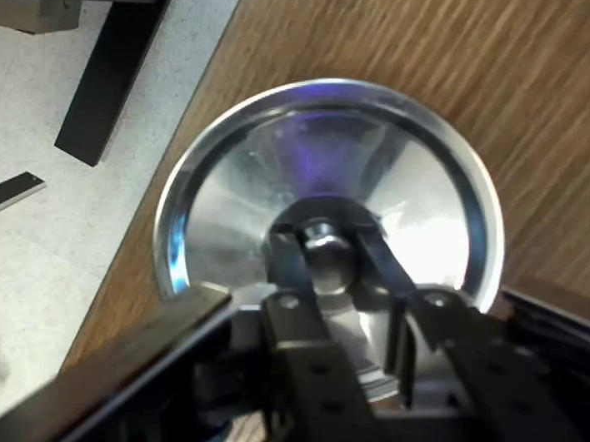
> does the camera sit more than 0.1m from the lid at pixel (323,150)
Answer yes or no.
yes
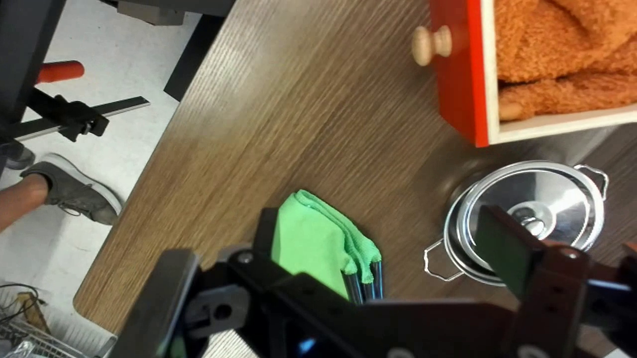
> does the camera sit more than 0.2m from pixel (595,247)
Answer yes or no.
yes
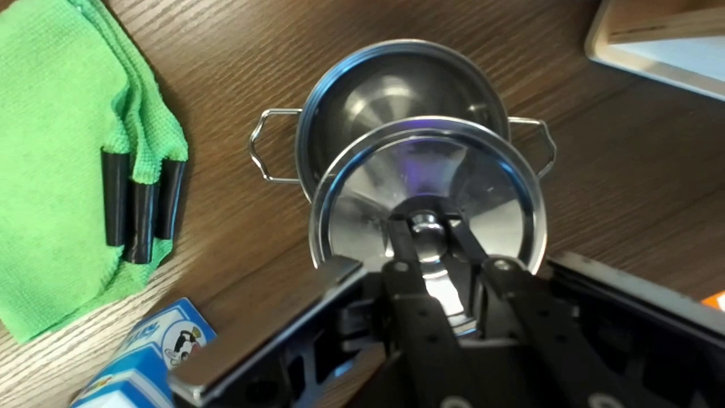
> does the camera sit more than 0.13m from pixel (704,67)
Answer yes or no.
yes
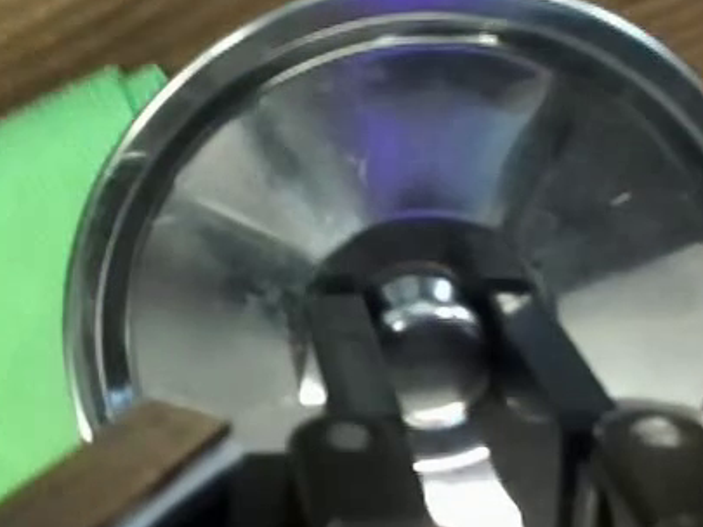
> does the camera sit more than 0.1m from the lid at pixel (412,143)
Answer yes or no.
yes
